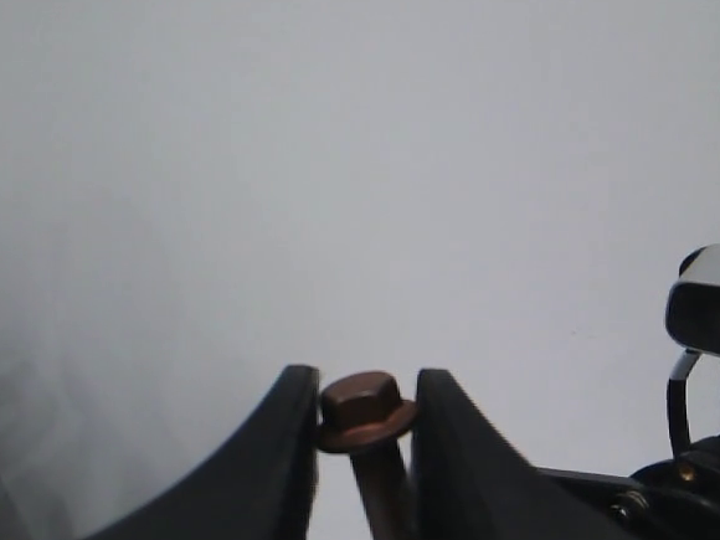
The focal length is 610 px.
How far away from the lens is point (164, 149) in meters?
0.475

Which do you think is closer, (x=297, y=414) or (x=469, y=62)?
(x=297, y=414)

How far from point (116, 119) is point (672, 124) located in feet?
1.371

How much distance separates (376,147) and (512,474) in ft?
1.318

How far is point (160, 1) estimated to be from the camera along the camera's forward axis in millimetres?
471

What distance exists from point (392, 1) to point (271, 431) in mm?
433

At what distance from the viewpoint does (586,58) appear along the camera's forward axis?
45.1cm

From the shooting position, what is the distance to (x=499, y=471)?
0.082 meters

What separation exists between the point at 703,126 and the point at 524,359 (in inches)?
8.33

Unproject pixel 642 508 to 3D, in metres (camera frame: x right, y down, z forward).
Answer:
(0.075, 0.064, 0.168)

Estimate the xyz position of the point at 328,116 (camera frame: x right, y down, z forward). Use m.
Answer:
(-0.024, -0.118, 0.466)

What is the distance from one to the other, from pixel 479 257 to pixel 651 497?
305 millimetres

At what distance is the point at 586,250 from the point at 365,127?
0.189 m

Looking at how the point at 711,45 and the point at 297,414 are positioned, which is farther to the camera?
the point at 711,45

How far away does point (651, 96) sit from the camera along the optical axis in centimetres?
44.9

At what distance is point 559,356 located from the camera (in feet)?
1.519

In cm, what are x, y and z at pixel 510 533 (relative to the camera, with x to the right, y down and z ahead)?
(1.6, 2.8, 6.8)

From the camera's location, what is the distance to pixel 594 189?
455 mm

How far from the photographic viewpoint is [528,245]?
0.461 metres

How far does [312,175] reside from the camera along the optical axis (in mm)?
468

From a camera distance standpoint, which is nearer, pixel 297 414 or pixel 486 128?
pixel 297 414
